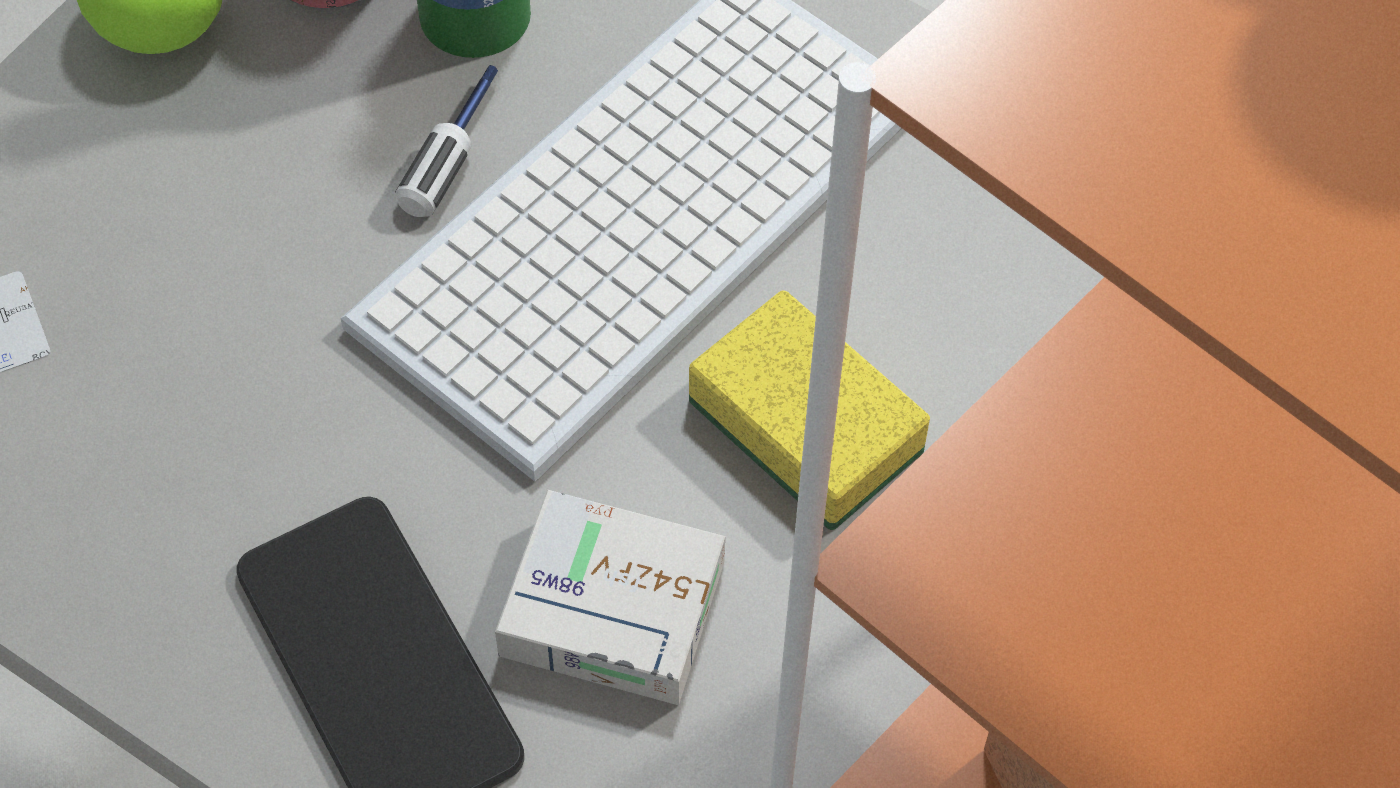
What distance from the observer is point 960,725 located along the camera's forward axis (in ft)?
3.575

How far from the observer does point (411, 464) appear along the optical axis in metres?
1.163

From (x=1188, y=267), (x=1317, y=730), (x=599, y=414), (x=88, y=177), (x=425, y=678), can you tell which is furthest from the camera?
(x=88, y=177)

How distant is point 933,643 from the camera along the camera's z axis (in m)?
0.814

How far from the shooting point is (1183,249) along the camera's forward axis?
569 millimetres

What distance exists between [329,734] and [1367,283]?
0.635 m

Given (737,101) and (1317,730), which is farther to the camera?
(737,101)

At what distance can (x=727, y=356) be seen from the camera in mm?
1156

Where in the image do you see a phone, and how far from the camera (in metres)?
[377, 655], 1.103 metres

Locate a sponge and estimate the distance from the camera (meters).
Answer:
(773, 399), 1.144 meters

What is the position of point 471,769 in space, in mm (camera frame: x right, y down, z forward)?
(-101, 167, 1075)

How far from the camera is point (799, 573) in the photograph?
82.1 centimetres

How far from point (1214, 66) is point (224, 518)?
667mm

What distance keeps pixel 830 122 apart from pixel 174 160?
1.114ft

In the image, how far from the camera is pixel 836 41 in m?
1.279

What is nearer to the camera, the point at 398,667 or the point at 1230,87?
the point at 1230,87

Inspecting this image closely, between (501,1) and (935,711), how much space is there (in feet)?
1.435

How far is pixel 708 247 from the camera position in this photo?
1.208 metres

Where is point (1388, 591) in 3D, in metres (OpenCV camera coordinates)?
(0.235, 0.067, 0.825)
